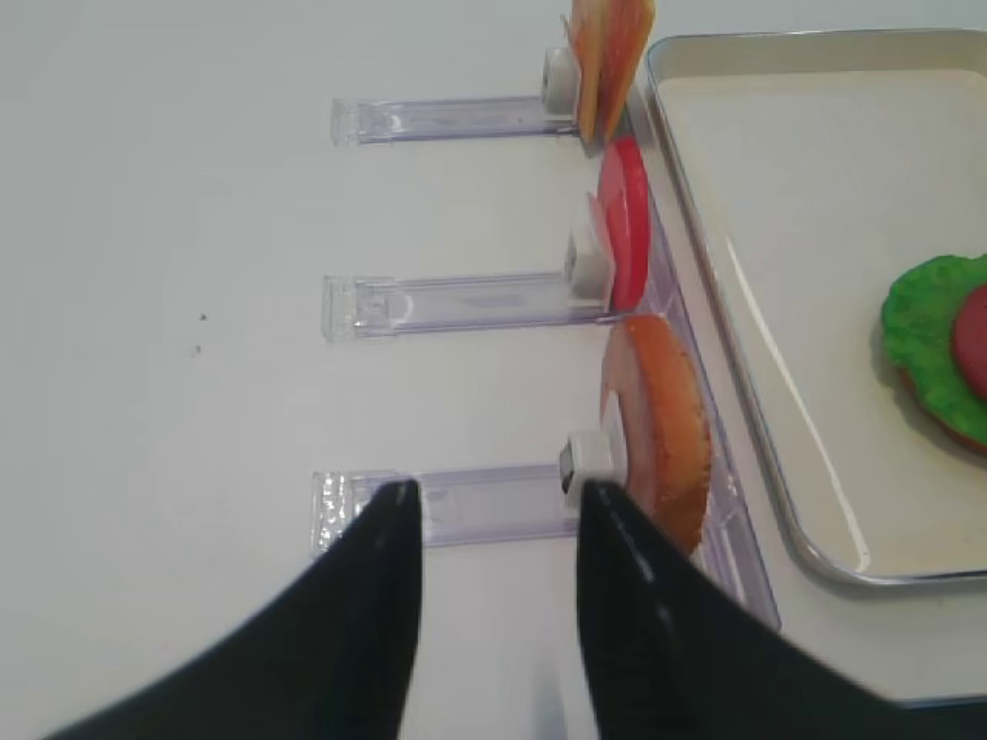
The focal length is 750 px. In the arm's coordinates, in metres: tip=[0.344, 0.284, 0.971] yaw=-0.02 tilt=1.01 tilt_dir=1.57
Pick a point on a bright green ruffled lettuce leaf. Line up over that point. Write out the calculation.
Bright green ruffled lettuce leaf: at (922, 304)
Spot straight below the gripper: (509, 732)
Error right in the image: about 0.201 m
Error up in the image: about 0.177 m
Image right, in the arm's axes = (cos(yaw), sin(yaw)) = (cos(-0.02), sin(-0.02)) = (1.000, -0.020)
Image up, in the arm's axes = (-sin(yaw), cos(yaw)) = (0.020, 1.000)
Move = error right * image right + error up * image up = 0.201 * (1.000, -0.020) + 0.177 * (0.020, 1.000) = (0.205, 0.173) m
New position = tip + move = (0.344, 0.284) + (0.205, 0.173) = (0.549, 0.457) m
Length of the move = sqrt(0.205^2 + 0.173^2) = 0.268 m
Lined up already (within 0.02 m)? 0.268 >= 0.02, so no
